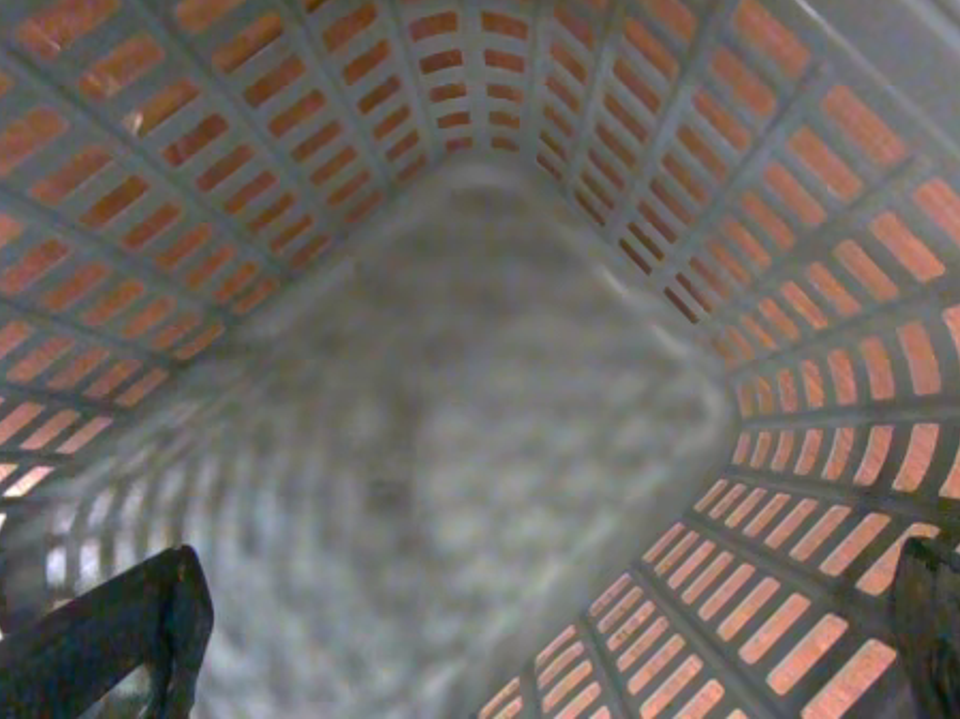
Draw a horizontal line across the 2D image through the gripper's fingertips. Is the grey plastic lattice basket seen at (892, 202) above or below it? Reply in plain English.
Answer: In the 2D image, the grey plastic lattice basket seen at (892, 202) is above the gripper's fingertips.
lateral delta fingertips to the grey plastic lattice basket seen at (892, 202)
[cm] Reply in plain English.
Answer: Taken left-right from the claw, the grey plastic lattice basket seen at (892, 202) is located 9.5 cm to the right.
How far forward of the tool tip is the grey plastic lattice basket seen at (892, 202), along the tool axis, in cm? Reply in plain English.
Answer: The along-axis distance from the fingertips to the grey plastic lattice basket seen at (892, 202) works out to 12.0 cm.
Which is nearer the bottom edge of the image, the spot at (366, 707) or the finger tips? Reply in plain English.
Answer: The spot at (366, 707) is closer to the bottom edge than the finger tips.
